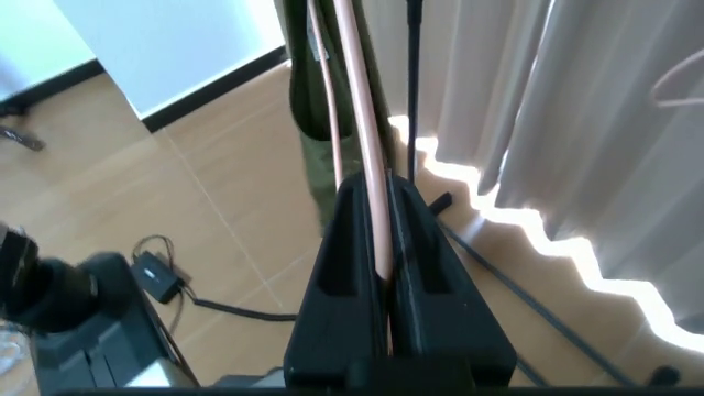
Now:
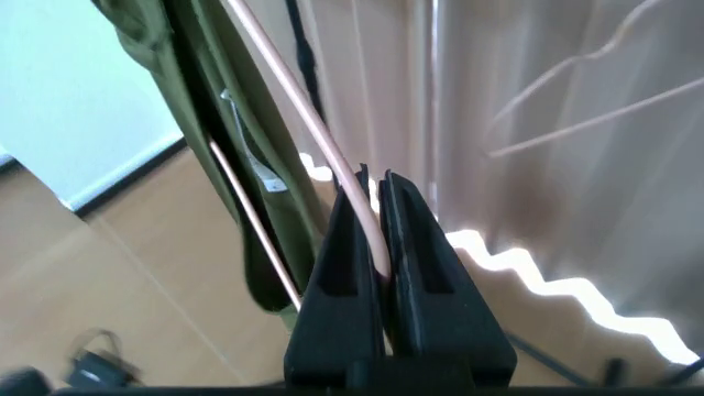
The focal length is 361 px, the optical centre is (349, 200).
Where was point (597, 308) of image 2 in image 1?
[657, 315]
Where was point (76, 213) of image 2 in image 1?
[144, 122]
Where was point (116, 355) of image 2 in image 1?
[169, 260]
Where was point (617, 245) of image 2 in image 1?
out of view
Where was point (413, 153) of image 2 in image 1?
[493, 117]
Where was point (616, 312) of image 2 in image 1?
[676, 323]
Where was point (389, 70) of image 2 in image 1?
[494, 21]
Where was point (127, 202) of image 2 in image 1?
[191, 121]
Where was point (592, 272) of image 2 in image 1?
[659, 277]
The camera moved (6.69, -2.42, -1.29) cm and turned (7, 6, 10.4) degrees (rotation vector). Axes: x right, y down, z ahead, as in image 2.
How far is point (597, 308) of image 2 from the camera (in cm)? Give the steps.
In image 1: (657, 315)
Lens distortion: small
Corrected for the turn = (657, 315) rotated by (-7, -6, -10.4) degrees = (625, 301)
Shift in x = 625 − 597 = 28 px
Pixels from centre = 625 − 349 = 276 px
Depth = (focal length × move right − pixels from centre × move ahead) / shift = (361 × 6.69 − 276 × (-1.29)) / 28 = (2415.09 − (-356.04)) / 28 = 2771.13 / 28 = 99.0 cm
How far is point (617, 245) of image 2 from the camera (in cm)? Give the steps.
In image 1: out of view, so can't triangulate
Estimated depth ≈ 89.1 cm
